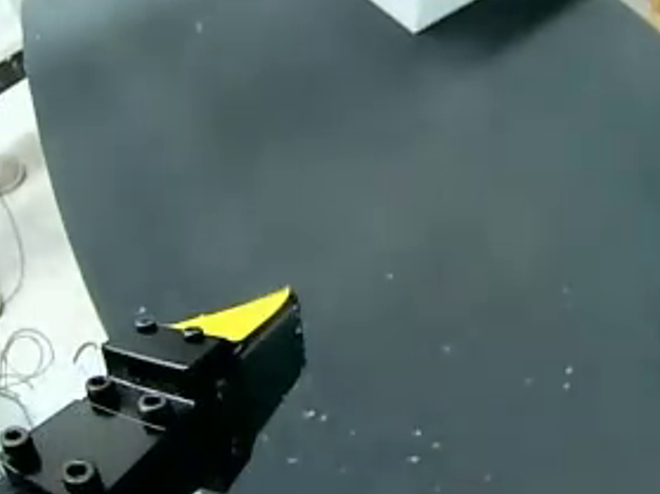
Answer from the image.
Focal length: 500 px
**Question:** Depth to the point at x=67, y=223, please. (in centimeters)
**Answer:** Estimated at 41cm.

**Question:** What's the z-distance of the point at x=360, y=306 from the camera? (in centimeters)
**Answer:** Around 37cm.

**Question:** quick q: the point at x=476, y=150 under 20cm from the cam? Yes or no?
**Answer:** No.

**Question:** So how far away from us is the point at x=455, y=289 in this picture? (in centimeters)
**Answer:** Roughly 37cm from the viewpoint.

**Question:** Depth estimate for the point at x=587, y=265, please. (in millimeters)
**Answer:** Maybe 372mm.

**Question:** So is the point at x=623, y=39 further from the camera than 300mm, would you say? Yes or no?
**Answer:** Yes.

